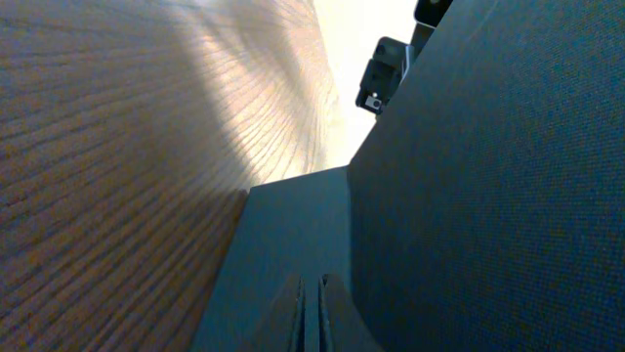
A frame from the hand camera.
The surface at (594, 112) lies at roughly 6.2 centimeters from the camera.
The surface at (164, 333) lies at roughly 14.5 centimeters from the camera.
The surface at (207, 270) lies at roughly 18.5 centimeters from the camera.
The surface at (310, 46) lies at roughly 67.1 centimeters from the camera.
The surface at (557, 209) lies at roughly 6.3 centimeters from the camera.
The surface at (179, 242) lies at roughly 16.8 centimeters from the camera.
